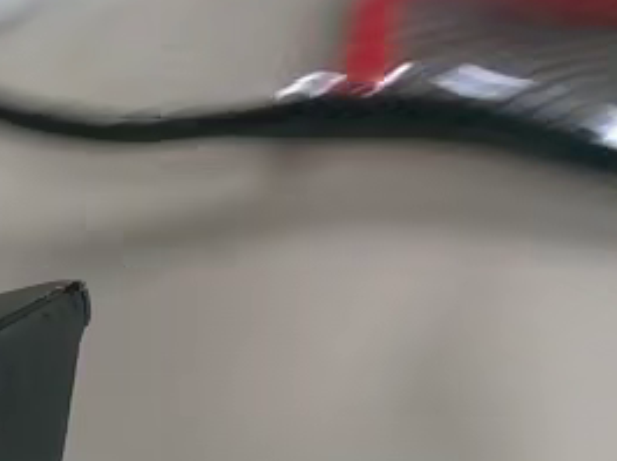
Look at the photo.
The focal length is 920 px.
From the camera, how far is the surface at 26,294?
A: 0.059 m B: 0.094 m C: 0.152 m D: 0.037 m

B

From the camera, how far is the surface at 38,459?
A: 0.035 m B: 0.083 m C: 0.054 m

B

From the camera, how far is the surface at 31,301?
A: 0.363 m B: 0.740 m C: 0.178 m D: 0.087 m

D

